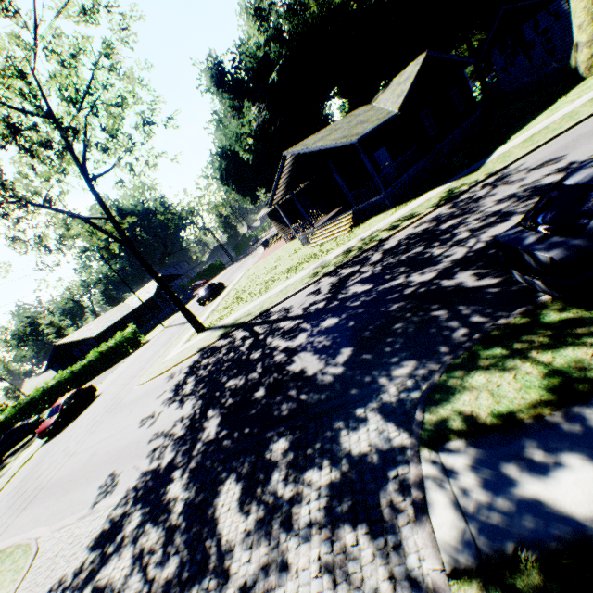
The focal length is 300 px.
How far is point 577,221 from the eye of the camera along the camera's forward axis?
4.19m

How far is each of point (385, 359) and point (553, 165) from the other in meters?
9.00

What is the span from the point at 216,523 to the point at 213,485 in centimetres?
99

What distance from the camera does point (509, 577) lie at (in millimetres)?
2623

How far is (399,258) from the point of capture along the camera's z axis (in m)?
10.6

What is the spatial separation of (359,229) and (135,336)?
107 ft

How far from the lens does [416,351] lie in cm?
594

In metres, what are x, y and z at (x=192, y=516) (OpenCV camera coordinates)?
(-2.01, 4.24, 5.71)

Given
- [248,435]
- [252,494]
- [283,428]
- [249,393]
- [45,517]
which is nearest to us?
[252,494]

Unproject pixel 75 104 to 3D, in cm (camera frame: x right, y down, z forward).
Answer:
(-1087, -945, 1458)

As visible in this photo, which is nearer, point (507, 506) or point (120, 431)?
point (507, 506)

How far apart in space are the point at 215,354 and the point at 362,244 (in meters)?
9.13

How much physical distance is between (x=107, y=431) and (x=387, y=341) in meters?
14.8

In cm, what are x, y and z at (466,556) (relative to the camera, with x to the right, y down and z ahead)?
(167, 255, 290)

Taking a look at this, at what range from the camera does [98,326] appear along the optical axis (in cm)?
4609

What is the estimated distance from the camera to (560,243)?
13.9ft

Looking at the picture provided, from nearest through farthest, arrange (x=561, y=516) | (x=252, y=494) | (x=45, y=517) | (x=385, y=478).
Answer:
(x=561, y=516), (x=385, y=478), (x=252, y=494), (x=45, y=517)

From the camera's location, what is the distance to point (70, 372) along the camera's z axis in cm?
4256

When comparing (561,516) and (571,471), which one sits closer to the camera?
(561,516)

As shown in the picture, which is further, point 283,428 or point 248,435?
point 248,435

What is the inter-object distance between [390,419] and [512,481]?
6.18 ft

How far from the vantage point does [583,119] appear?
1120 cm

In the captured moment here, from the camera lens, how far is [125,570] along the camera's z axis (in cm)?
560
